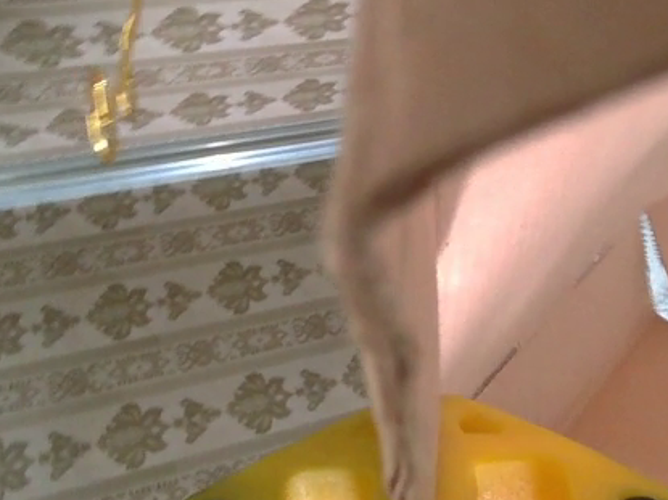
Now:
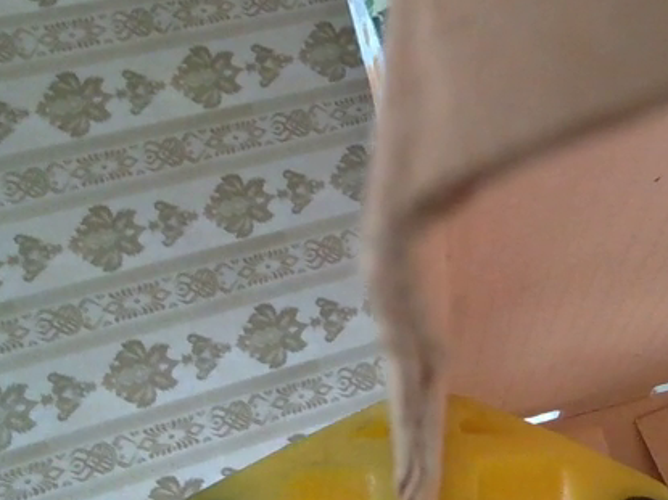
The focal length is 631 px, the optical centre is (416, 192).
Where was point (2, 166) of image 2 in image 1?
[176, 339]
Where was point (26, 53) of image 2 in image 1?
[202, 246]
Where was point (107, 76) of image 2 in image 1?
[264, 264]
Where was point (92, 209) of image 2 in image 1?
[248, 376]
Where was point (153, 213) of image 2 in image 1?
[300, 379]
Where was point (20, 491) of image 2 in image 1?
out of view
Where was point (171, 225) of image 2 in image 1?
[315, 391]
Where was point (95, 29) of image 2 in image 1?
[257, 228]
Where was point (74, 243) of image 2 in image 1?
[232, 407]
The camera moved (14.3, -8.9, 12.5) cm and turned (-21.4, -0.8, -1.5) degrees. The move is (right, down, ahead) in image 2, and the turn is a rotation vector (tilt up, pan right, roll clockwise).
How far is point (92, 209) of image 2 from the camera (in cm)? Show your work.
Same point in image 1: (248, 376)
Lens distortion: small
With the camera's turn undone = (248, 376) rotated by (21.4, 0.8, 1.5) degrees = (262, 131)
Parallax in x = 262 - 92 = 170 px
Pixels from centre = 262 - 416 = -154 px
Depth = (focal length * move right - pixels from centre * move ahead) / parallax = (631 * 14.3 - (-154) * 12.5) / 170 = (9023.3 - (-1925)) / 170 = 10948.3 / 170 = 64.4 cm
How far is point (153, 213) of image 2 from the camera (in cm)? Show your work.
Same point in image 1: (300, 379)
Lens distortion: small
With the camera's turn undone = (300, 379) rotated by (21.4, 0.8, 1.5) degrees = (312, 135)
Parallax in x = 312 - 153 = 159 px
Pixels from centre = 312 - 416 = -104 px
Depth = (focal length * move right - pixels from centre * move ahead) / parallax = (631 * 14.3 - (-104) * 12.5) / 159 = (9023.3 - (-1300)) / 159 = 10323.3 / 159 = 64.9 cm
